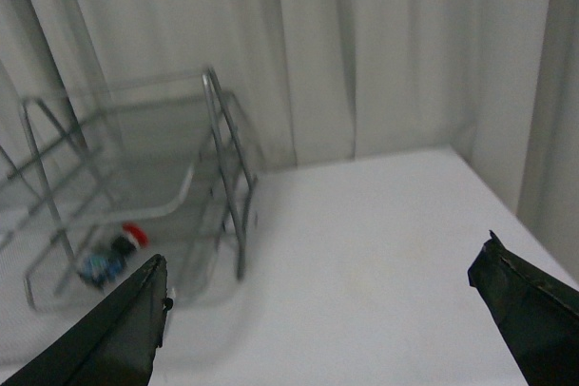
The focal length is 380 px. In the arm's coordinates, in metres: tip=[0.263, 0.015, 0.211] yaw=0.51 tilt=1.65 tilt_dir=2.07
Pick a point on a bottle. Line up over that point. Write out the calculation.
Bottle: at (114, 252)
Where the gripper would land: below the image
Offset right in the image ≈ -0.224 m
Offset up in the image ≈ 0.269 m
Image right, in the arm's axes = (cos(yaw), sin(yaw)) = (cos(0.51), sin(0.51)) = (0.873, 0.488)
Image up, in the arm's axes = (-sin(yaw), cos(yaw)) = (-0.488, 0.873)
Move = offset right · image right + offset up · image up = -0.224 · (0.873, 0.488) + 0.269 · (-0.488, 0.873) = (-0.327, 0.126) m
Target = tip + move = (0.263, 0.015) + (-0.327, 0.126) = (-0.064, 0.141) m
Length of the move = √((-0.327)² + 0.126²) = 0.350 m
Lined up already (within 0.02 m)? 0.350 ≥ 0.02, so no
